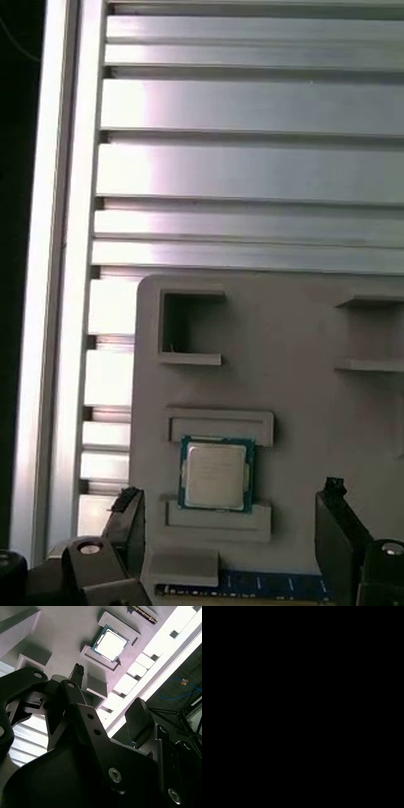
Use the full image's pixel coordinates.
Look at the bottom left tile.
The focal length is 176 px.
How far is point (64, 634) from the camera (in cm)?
23.5
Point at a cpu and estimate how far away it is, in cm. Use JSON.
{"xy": [109, 643], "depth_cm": 22.9}
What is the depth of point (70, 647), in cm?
24.6
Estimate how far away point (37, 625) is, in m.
0.229
